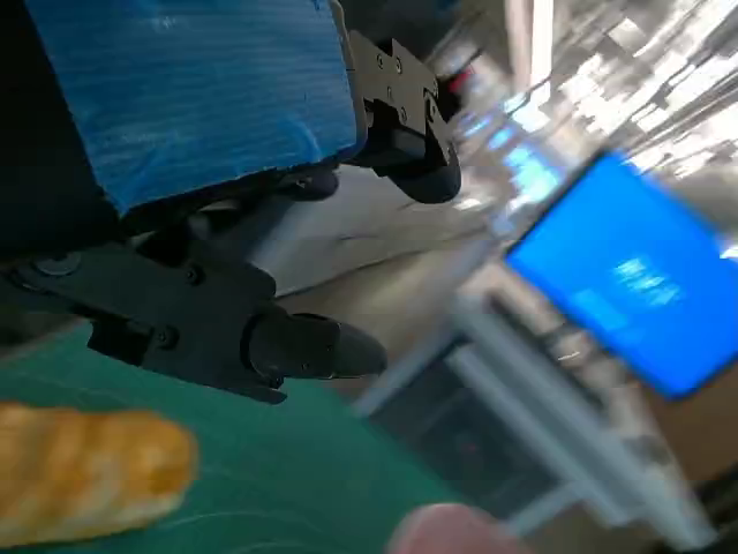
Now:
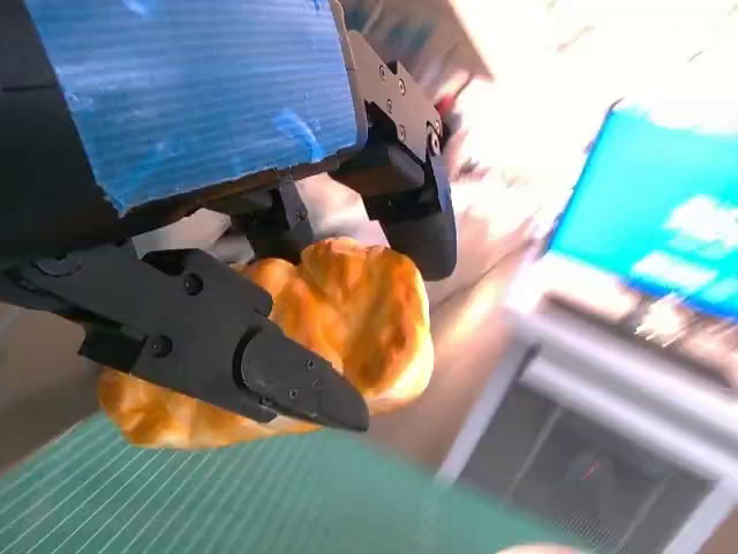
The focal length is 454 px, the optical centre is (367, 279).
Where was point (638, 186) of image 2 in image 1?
[600, 229]
